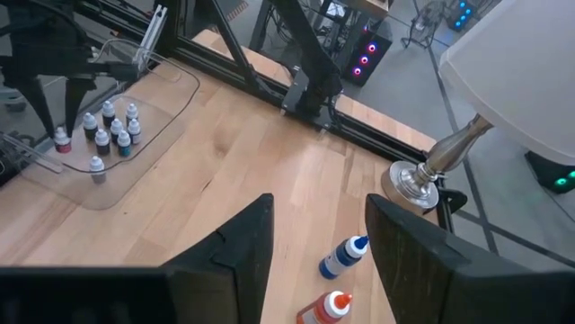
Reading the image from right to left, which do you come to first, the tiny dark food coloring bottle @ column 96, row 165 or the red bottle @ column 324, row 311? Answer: the red bottle
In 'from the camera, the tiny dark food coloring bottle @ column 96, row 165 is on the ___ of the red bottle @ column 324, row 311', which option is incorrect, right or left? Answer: right
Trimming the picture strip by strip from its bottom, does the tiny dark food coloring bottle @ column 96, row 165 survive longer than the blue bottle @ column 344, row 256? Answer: yes
